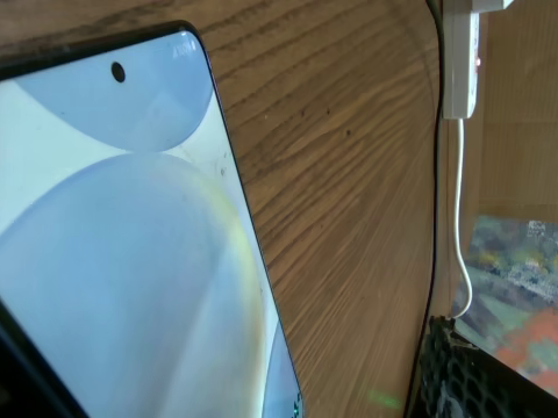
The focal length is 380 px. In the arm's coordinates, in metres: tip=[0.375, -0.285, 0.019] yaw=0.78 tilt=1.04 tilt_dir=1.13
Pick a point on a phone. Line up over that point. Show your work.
Phone: pixel (95, 273)
Spot straight below the gripper: (219, 319)
Error right in the image ~ -0.035 m
Error up in the image ~ 0.024 m
Image right, in the arm's axes = (cos(yaw), sin(yaw)) = (cos(0.78), sin(0.78)) = (0.711, 0.703)
Image up, in the arm's axes = (-sin(yaw), cos(yaw)) = (-0.703, 0.711)
Move = error right * image right + error up * image up = -0.035 * (0.711, 0.703) + 0.024 * (-0.703, 0.711) = (-0.042, -0.008) m
Target = tip + move = (0.375, -0.285) + (-0.042, -0.008) = (0.333, -0.293) m
Length of the move = sqrt((-0.042)**2 + (-0.008)**2) = 0.043 m
Lined up already (within 0.02 m)? 0.043 >= 0.02, so no
